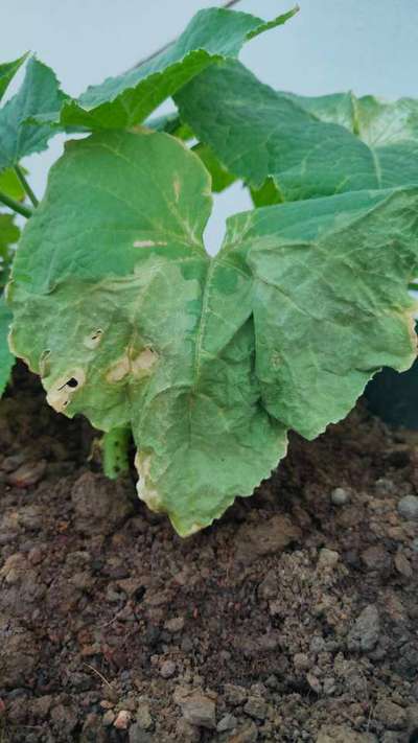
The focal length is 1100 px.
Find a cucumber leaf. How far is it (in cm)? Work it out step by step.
Pixel: (165, 70)
Endpoints: (65, 126), (295, 9)
Size in the image = √((295 − 65)² + (126 − 9)²) = 258 px
Real size ≈ 11.7 cm
Distance from the camera = focal length × real size ÷ size in the image = 1100 × 11.7 ÷ 258 = 49.9 cm
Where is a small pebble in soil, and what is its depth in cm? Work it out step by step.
Pixel: (365, 630)
Endpoints: (356, 651), (374, 605)
Size in the image = √((374 − 356)² + (651 − 605)²) = 49 px
Real size ≈ 2.2 cm
Distance from the camera = focal length × real size ÷ size in the image = 1100 × 2.2 ÷ 49 = 49.4 cm
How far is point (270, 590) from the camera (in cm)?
50.0
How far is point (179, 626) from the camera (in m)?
0.492
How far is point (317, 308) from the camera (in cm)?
46.5
